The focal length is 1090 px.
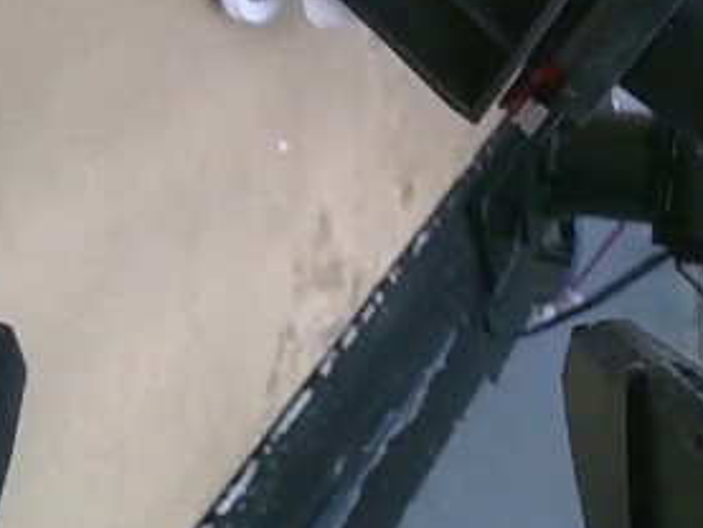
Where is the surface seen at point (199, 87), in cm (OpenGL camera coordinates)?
(-5.0, 5.8, -35.4)

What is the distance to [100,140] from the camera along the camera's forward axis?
0.317 m

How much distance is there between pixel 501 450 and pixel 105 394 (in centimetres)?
33.7

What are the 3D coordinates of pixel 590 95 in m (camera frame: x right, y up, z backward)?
(0.062, 0.044, -0.282)

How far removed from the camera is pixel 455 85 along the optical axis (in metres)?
0.302

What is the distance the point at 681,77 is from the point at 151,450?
0.670ft

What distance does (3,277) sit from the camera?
295 mm

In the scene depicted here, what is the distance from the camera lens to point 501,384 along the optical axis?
61.3 cm

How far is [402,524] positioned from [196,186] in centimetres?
23.5

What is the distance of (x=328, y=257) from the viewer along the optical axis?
0.443 meters

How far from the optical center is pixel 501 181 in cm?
56.7

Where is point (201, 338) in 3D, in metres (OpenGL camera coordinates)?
(-0.051, -0.025, -0.378)

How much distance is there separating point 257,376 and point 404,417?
12.0 cm

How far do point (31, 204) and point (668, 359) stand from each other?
0.213m

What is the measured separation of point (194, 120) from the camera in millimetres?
353

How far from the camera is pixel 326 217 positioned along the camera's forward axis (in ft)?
1.438

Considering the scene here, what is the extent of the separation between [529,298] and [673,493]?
51.6 centimetres

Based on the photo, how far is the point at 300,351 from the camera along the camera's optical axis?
0.437 meters
